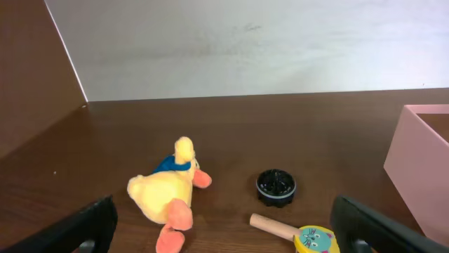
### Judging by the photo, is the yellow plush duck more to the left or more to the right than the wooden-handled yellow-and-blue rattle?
left

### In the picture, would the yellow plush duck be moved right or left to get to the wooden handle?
right

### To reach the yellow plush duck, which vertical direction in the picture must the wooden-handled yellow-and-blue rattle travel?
up

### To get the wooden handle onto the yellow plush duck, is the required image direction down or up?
up

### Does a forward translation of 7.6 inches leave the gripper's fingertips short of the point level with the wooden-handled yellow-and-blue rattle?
nope

